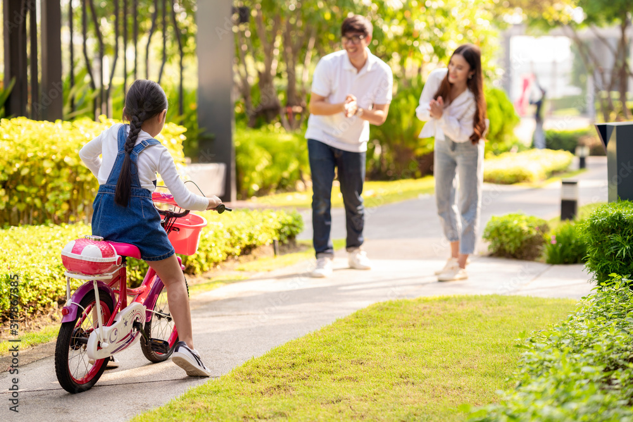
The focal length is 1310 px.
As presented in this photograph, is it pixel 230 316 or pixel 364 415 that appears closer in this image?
pixel 364 415

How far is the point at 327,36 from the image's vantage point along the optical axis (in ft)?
93.9

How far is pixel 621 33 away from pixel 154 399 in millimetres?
41389

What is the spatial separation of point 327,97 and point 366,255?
188 centimetres

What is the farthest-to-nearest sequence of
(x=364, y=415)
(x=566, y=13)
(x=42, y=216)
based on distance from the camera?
(x=566, y=13) → (x=42, y=216) → (x=364, y=415)

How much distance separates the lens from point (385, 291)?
10656 millimetres

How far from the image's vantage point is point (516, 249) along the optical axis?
13414mm

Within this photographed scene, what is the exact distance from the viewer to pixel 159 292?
725 cm

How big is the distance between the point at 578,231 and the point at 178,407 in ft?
10.8

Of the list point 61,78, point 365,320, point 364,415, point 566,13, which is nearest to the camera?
point 364,415

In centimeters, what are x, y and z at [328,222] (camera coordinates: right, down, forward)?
(11, 10, 1181)

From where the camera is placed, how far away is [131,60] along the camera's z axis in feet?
247

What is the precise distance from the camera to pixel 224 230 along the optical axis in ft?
39.0

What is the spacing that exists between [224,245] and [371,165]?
18491mm

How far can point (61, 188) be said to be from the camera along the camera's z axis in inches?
457

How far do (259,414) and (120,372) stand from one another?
160 centimetres

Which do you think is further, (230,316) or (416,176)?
(416,176)

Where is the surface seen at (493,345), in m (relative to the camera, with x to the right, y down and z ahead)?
(1.02, 0.78, 7.58)

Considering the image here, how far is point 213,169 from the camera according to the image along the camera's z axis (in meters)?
17.7

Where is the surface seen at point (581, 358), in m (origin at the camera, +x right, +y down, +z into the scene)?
(1.05, 0.59, 5.22)

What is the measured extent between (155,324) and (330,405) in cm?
208

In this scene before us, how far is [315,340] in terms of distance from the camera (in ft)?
25.9

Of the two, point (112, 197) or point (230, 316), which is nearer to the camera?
point (112, 197)
